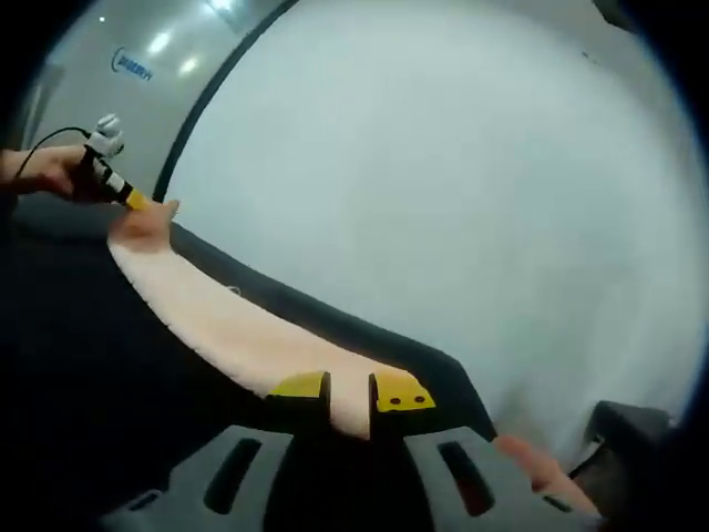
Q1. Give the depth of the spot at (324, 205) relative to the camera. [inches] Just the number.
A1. 22.9

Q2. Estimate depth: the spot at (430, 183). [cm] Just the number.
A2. 51.2

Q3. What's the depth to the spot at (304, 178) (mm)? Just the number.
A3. 600

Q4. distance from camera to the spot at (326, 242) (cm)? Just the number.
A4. 57.9

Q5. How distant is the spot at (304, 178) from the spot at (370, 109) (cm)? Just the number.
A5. 28.1

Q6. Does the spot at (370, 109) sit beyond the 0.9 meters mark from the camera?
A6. Nope.

